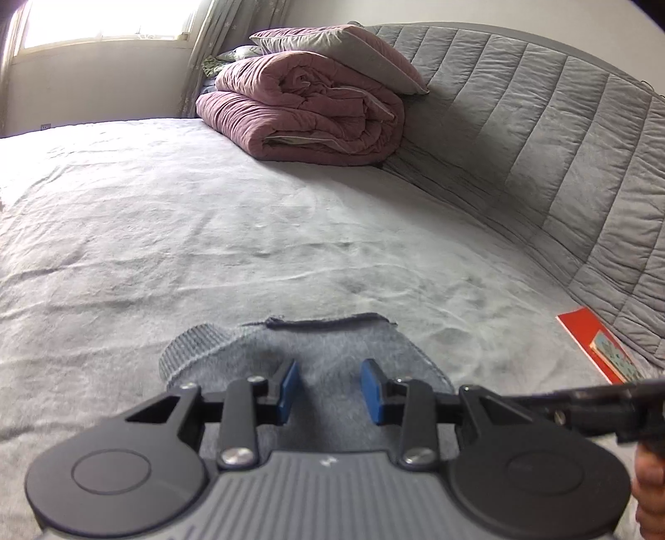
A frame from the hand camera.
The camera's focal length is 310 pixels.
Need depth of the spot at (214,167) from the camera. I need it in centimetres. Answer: About 56.8 centimetres.
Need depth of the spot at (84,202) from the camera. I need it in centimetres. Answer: About 33.8 centimetres.
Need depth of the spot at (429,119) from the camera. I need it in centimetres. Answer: About 82.4 centimetres.
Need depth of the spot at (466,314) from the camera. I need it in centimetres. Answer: About 35.9 centimetres.
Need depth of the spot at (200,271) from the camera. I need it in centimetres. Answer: About 28.9 centimetres.
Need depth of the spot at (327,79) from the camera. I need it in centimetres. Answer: About 69.4 centimetres.
